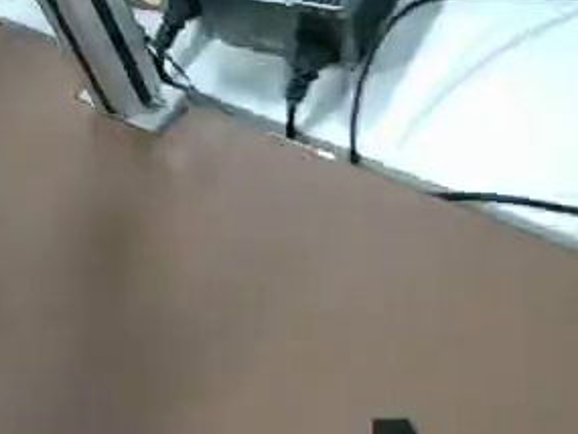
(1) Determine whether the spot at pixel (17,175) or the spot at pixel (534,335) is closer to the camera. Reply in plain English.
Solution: The spot at pixel (534,335) is nearer.
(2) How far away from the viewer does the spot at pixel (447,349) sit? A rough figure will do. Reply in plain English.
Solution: I'd say 42 cm.
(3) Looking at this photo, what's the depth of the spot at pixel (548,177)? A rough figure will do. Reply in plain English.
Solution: That's 47 cm.
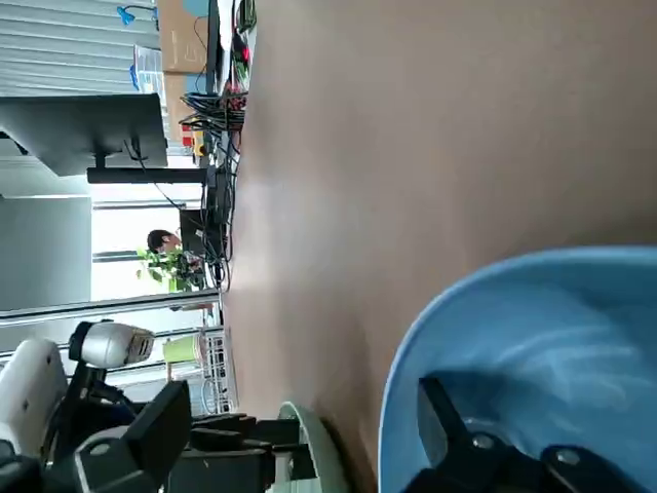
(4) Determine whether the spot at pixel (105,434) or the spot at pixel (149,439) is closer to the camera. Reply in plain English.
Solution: The spot at pixel (149,439) is nearer.
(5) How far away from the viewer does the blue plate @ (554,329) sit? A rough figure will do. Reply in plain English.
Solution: I'd say 11 cm.
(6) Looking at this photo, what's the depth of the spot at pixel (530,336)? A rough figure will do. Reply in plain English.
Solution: That's 11 cm.
